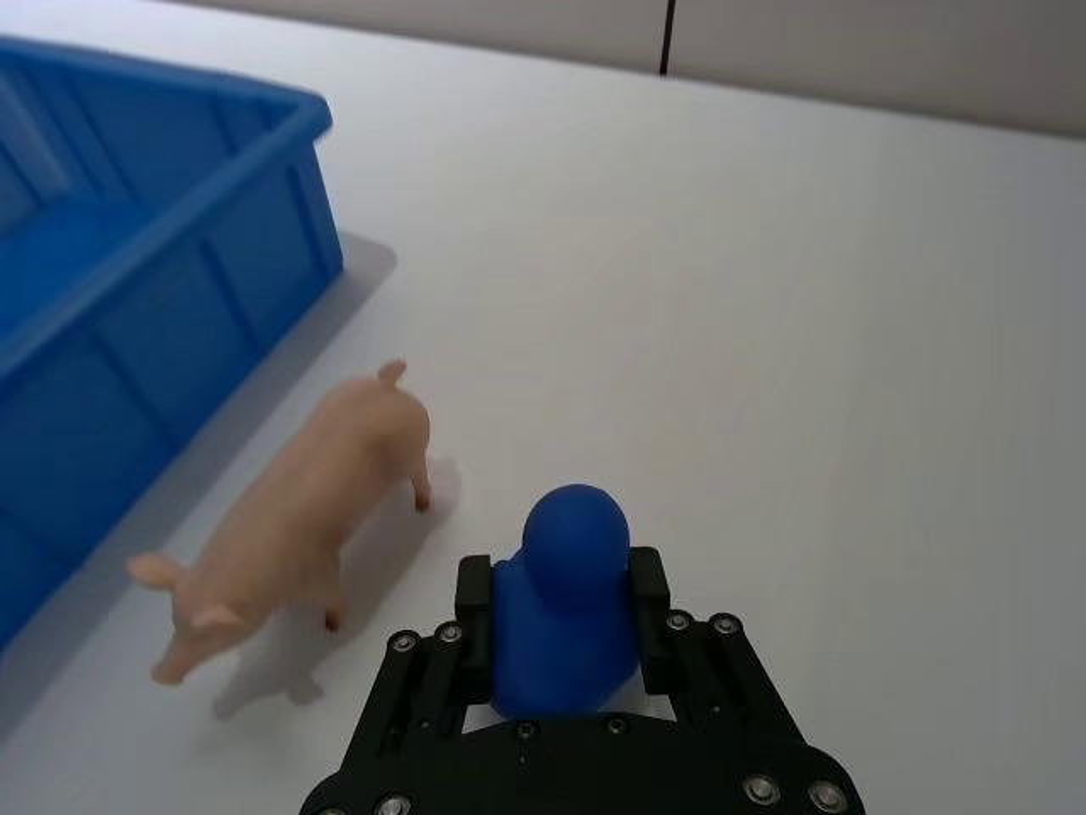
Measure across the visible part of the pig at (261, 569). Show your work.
True size: about 8.6 cm
Edges: (161, 655), (429, 428)
Size in the image = sqrt((429 - 161)^2 + (655 - 428)^2) = 351 px
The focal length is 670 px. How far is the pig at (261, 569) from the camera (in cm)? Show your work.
Depth = focal length * true size / size in the image = 670 * 8.6 / 351 = 16.4 cm
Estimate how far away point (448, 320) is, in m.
0.27
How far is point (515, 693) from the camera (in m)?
0.15
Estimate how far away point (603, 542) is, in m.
0.16
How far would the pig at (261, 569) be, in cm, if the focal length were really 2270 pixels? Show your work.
Depth = focal length * true size / size in the image = 2270 * 8.6 / 351 = 55.6 cm
